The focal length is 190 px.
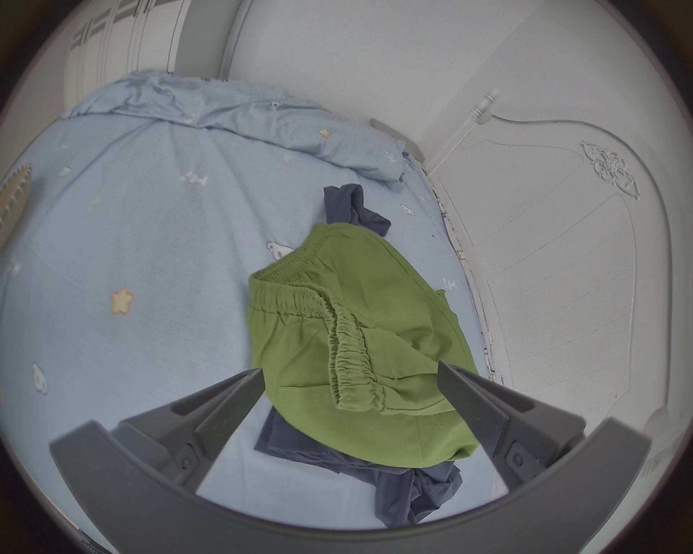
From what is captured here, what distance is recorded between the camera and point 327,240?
282 millimetres

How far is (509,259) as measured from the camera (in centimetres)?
43.0

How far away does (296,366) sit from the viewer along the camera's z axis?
0.164 meters

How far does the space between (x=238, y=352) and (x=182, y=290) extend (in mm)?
105

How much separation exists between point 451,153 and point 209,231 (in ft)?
3.406

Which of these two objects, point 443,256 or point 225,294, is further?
point 443,256

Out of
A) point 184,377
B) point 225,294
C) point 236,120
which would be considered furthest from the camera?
point 236,120

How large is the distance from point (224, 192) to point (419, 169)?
85.7cm

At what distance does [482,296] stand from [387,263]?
1.373ft

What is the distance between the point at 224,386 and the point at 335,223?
26.6cm

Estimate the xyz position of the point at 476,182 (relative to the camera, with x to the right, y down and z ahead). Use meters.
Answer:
(0.508, -0.366, 0.582)

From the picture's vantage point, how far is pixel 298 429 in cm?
14.9

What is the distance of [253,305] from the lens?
0.194 metres

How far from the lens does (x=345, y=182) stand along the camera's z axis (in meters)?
0.452

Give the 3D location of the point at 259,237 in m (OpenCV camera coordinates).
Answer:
(-0.133, -0.061, 0.269)

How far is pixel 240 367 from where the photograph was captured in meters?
0.181

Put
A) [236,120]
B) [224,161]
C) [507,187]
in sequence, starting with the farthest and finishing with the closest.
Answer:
[507,187] > [236,120] > [224,161]

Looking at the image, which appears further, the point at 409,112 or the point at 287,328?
the point at 409,112

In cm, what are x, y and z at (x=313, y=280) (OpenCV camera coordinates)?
(-4.5, 0.5, 25.5)

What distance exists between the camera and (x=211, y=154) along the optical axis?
11.83 inches

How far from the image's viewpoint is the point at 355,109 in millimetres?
1048

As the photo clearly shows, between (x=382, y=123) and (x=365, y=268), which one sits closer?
(x=365, y=268)

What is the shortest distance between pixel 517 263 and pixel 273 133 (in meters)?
0.748
